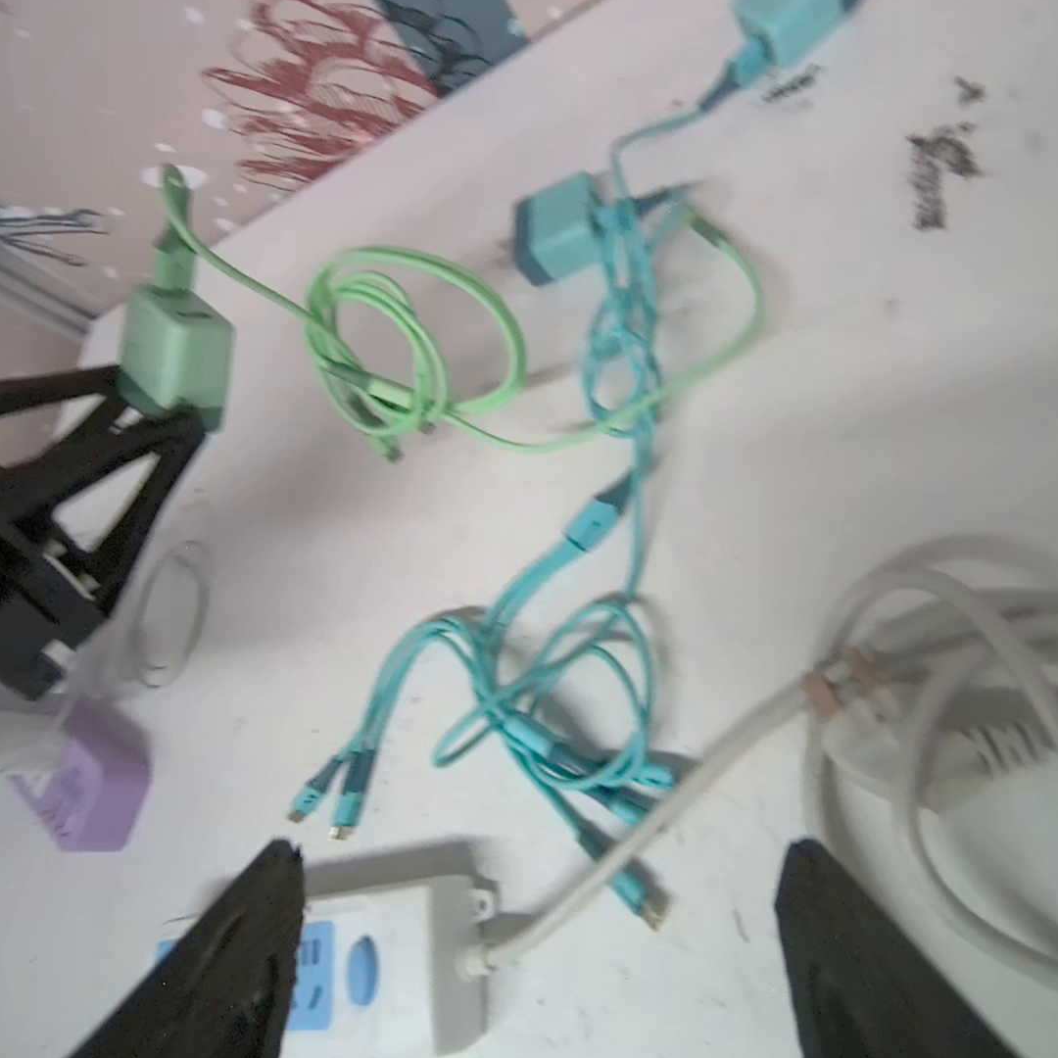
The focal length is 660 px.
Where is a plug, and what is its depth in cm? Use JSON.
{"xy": [170, 354], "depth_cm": 24.7}
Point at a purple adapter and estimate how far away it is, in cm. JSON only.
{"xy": [94, 782], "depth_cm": 39.5}
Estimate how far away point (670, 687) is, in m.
0.254
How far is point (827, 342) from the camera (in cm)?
26.5
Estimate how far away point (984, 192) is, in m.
0.250
